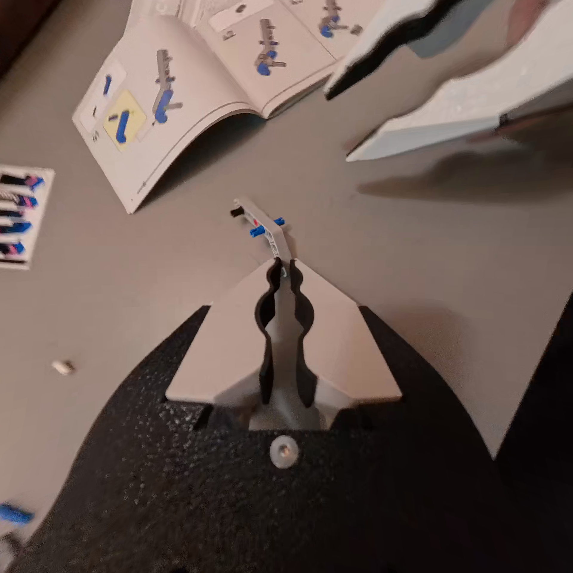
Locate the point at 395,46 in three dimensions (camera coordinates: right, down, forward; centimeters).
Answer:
(5.2, -11.3, 11.4)

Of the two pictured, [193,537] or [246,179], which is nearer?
[193,537]

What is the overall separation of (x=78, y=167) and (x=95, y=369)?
0.508 ft

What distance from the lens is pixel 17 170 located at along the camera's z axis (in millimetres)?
190

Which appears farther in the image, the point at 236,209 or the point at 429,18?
the point at 236,209

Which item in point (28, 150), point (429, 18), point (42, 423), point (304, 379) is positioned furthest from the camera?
point (28, 150)

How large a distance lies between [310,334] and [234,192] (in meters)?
0.133

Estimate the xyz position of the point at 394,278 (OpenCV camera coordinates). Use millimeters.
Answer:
(70, -5, 156)

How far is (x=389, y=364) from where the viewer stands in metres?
0.073

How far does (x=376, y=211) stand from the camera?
6.47 inches

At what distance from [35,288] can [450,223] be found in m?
0.292

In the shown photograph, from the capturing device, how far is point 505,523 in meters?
0.044

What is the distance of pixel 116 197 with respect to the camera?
7.11 inches

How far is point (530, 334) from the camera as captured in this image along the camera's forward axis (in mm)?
144

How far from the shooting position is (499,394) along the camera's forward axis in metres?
0.139

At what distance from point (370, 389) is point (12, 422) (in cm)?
23.2

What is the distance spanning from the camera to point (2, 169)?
0.627 ft
